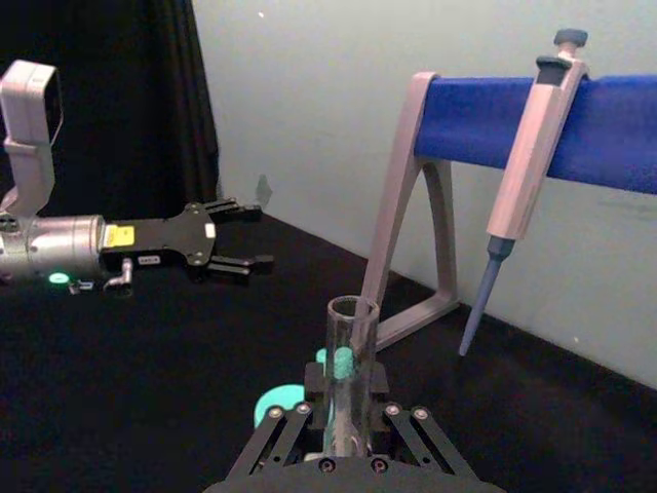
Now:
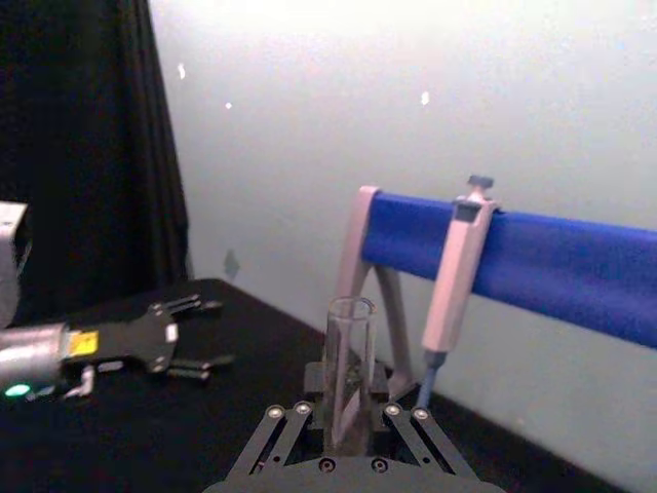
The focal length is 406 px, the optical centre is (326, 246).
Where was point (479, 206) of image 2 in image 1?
[568, 66]
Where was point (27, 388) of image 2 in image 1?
[68, 278]
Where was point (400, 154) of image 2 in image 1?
[457, 47]
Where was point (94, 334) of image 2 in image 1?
[132, 227]
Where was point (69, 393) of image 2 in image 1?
[110, 282]
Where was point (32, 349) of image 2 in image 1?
[70, 237]
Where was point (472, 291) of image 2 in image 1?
[548, 174]
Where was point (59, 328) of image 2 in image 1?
[94, 219]
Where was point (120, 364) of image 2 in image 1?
[158, 259]
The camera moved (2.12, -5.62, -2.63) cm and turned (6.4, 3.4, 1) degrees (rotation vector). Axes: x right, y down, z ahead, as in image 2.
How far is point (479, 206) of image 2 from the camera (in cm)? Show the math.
Match in image 1: (568, 66)
Lens distortion: small
With the camera's turn undone = (568, 66) rotated by (-6.4, -3.4, -1) degrees = (525, 119)
Shift in y = 119 - 206 = -87 px
Pixels from centre = 119 - 246 = -127 px
Depth = (focal length * move down - pixels from centre * move ahead) / shift = (406 * (-5.62) - (-127) * (-2.63)) / (-87) = (-2281.72 - 334.01) / (-87) = -2615.73 / (-87) = 30.1 cm
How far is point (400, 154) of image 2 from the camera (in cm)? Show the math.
Match in image 1: (457, 47)
Lens distortion: small
With the camera's turn undone = (457, 47) rotated by (-6.4, -3.4, -1) degrees = (423, 101)
Shift in y = 101 - 154 = -53 px
Pixels from centre = 101 - 246 = -145 px
Depth = (focal length * move down - pixels from centre * move ahead) / shift = (406 * (-5.62) - (-145) * (-2.63)) / (-53) = (-2281.72 - 381.35) / (-53) = -2663.07 / (-53) = 50.2 cm
